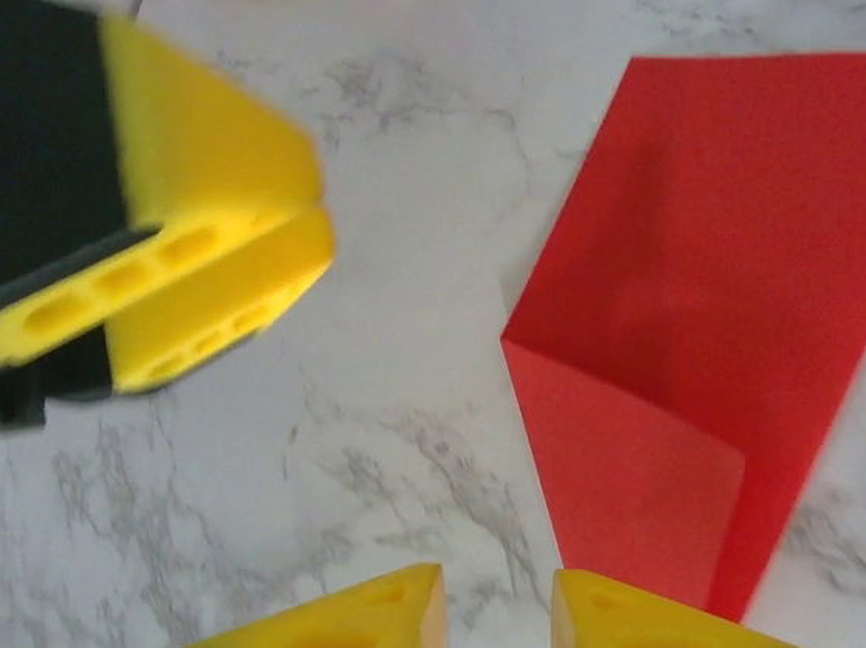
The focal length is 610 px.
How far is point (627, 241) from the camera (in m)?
0.18
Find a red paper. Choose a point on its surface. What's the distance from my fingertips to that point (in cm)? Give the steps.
Where the fingertips would meet: pixel (500, 598), depth ≈ 9.3 cm
Red paper: pixel (694, 318), depth ≈ 16.6 cm
Forward = object depth − fingertip depth = 16.6 − 9.3 = 7.3 cm
Right of the fingertips ≈ 5.3 cm
Down from the fingertips ≈ -4.8 cm
Distance = √(forward² + right² + down²) = √(7.3² + 5.3² + (-4.8)²) = 10.2 cm
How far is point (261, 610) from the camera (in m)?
0.24
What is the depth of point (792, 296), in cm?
15.2
